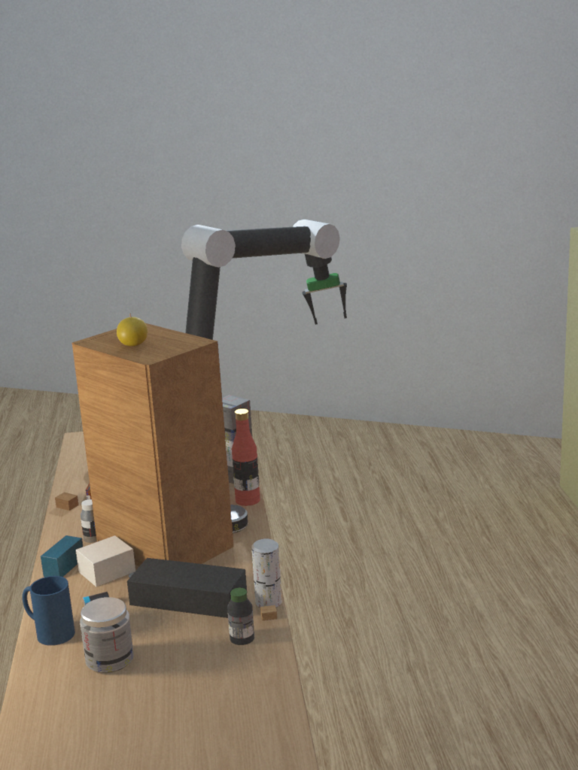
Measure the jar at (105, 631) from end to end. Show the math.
Real size: about 13.3 cm
Edges: (101, 597), (111, 671)
Size in pixels = sqrt((111 - 101)^2 + (671 - 597)^2) = 75 px
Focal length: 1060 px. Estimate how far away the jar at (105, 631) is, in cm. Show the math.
Distance from the camera = focal length * real size / size in pixels = 1060 * 13.3 / 75 = 188.0 cm
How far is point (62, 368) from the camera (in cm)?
587.0
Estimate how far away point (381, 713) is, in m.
3.154
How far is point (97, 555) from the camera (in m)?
2.232
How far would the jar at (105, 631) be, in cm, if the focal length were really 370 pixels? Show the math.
Distance from the camera = focal length * real size / size in pixels = 370 * 13.3 / 75 = 65.6 cm
